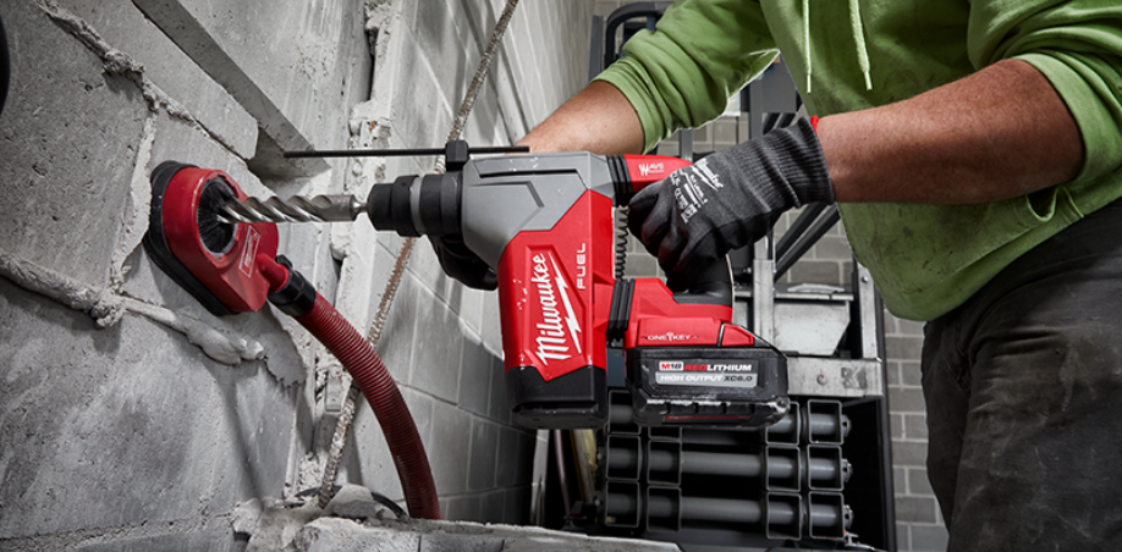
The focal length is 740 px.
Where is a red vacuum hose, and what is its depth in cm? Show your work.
Location: (373, 392)
Edges: (263, 255), (439, 517)
Apparent span = sqrt((439 - 263)^2 + (517 - 255)^2) = 316 px
Physical span ≈ 35.1 cm
Depth = focal length * physical span / apparent span = 740 * 35.1 / 316 = 82.2 cm
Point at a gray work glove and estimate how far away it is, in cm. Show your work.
Location: (729, 199)
Edges: (645, 243), (821, 150)
Apparent span = sqrt((821 - 645)^2 + (243 - 150)^2) = 199 px
Physical span ≈ 19.4 cm
Depth = focal length * physical span / apparent span = 740 * 19.4 / 199 = 72.1 cm
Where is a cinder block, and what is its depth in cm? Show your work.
Location: (436, 349)
Edges: (427, 290), (441, 398)
Apparent span = sqrt((441 - 427)^2 + (398 - 290)^2) = 109 px
Physical span ≈ 18.2 cm
Depth = focal length * physical span / apparent span = 740 * 18.2 / 109 = 123.6 cm
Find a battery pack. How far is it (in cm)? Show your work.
Location: (708, 385)
Edges: (627, 384), (786, 387)
Apparent span = sqrt((786 - 627)^2 + (387 - 384)^2) = 159 px
Physical span ≈ 14.9 cm
Depth = focal length * physical span / apparent span = 740 * 14.9 / 159 = 69.3 cm
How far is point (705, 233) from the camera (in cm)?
72.7
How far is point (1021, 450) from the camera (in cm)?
67.2
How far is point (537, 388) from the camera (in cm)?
67.6
